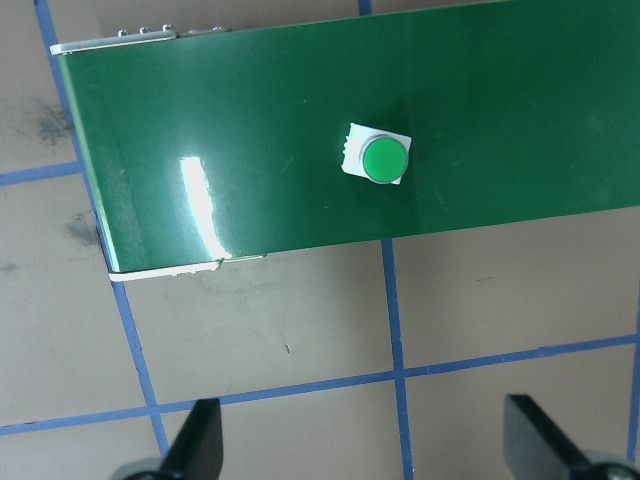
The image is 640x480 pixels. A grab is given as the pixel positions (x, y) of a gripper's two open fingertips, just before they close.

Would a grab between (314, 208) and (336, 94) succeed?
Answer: No

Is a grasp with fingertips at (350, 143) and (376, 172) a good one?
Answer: No

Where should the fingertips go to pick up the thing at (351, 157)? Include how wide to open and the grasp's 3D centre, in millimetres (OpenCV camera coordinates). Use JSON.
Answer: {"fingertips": [[335, 146], [415, 163]], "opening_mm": 57, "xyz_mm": [34, -55, 312]}

